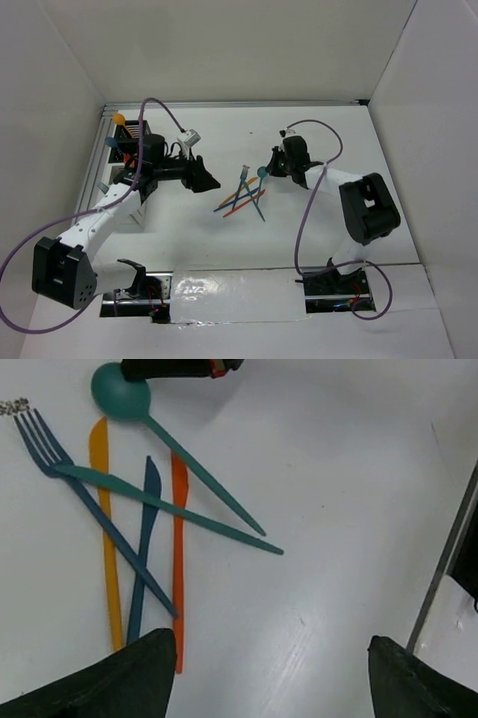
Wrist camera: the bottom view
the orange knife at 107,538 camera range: 13.3 inches.
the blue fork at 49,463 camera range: 13.0 inches.
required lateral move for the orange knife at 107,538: Left.
